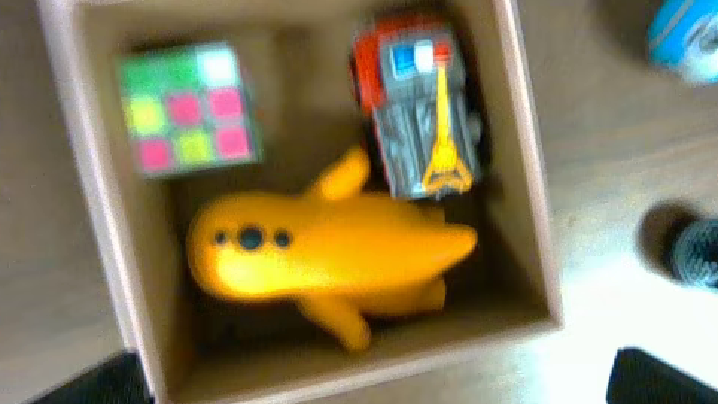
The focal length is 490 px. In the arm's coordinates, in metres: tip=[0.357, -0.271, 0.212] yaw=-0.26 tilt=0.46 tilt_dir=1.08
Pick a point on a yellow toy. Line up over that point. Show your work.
Yellow toy: at (344, 249)
Where the gripper would land: (350, 267)
Offset right in the picture ≈ -0.003 m
Offset up in the picture ≈ 0.008 m
Picture right, in the arm's axes = (cos(yaw), sin(yaw)) = (cos(-0.26), sin(-0.26)) = (0.966, -0.257)
Picture up, in the arm's axes = (-sin(yaw), cos(yaw)) = (0.257, 0.966)
Move = offset right × picture right + offset up × picture up = -0.003 × (0.966, -0.257) + 0.008 × (0.257, 0.966) = (-0.001, 0.008) m
New position = tip + move = (0.357, -0.271) + (-0.001, 0.008) = (0.356, -0.263) m
Length of the move = √((-0.001)² + 0.008²) = 0.008 m
Lined up before the move (within 0.02 m)? 0.008 < 0.02, so yes
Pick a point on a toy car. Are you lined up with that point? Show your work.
Toy car: at (407, 67)
Where the gripper would land: (350, 267)
Offset right in the picture ≈ 0.026 m
Offset up in the picture ≈ 0.099 m
Picture right, in the arm's axes = (cos(yaw), sin(yaw)) = (cos(-0.26), sin(-0.26)) = (0.966, -0.257)
Picture up, in the arm's axes = (-sin(yaw), cos(yaw)) = (0.257, 0.966)
Move = offset right × picture right + offset up × picture up = 0.026 × (0.966, -0.257) + 0.099 × (0.257, 0.966) = (0.051, 0.089) m
New position = tip + move = (0.357, -0.271) + (0.051, 0.089) = (0.408, -0.182) m
Length of the move = √(0.051² + 0.089²) = 0.103 m
Lined up (within 0.02 m)? 0.103 ≥ 0.02, so no
